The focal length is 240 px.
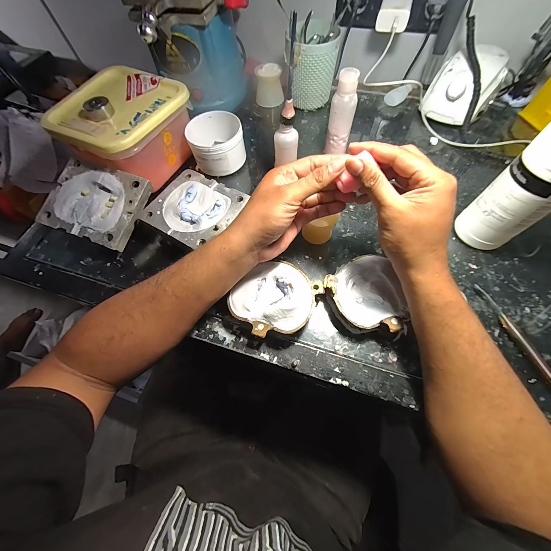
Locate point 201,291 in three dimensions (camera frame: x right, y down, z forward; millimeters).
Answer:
(-79, 17, 256)

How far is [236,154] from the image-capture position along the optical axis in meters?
0.407

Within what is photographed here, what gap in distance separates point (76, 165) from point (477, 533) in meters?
0.625

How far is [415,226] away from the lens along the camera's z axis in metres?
0.214

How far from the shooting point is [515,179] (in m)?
0.263

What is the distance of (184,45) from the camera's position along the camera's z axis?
0.391m

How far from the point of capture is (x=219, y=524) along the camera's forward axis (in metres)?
0.214

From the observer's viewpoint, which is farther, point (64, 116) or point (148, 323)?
point (64, 116)

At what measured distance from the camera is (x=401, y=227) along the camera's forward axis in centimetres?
21.9

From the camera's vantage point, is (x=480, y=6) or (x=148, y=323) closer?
(x=148, y=323)

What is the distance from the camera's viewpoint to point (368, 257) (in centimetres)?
31.0

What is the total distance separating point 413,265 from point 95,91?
0.531 m

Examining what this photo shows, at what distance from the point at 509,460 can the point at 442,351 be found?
0.089 m

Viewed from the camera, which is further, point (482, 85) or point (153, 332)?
point (482, 85)

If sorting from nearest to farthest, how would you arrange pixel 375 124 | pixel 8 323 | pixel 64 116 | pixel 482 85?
1. pixel 64 116
2. pixel 482 85
3. pixel 375 124
4. pixel 8 323

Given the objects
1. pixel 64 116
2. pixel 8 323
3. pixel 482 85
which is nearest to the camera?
pixel 64 116

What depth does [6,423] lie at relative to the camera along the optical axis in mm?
188

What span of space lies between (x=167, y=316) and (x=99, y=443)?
3.685 feet

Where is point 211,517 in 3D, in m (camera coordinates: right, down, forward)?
(-0.058, 0.219, 0.216)

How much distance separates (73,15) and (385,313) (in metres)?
1.097

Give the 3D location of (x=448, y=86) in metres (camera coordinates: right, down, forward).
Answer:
(0.307, -0.336, 0.425)

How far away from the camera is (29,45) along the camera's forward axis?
0.726 metres

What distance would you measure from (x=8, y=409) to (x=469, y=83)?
0.740 metres
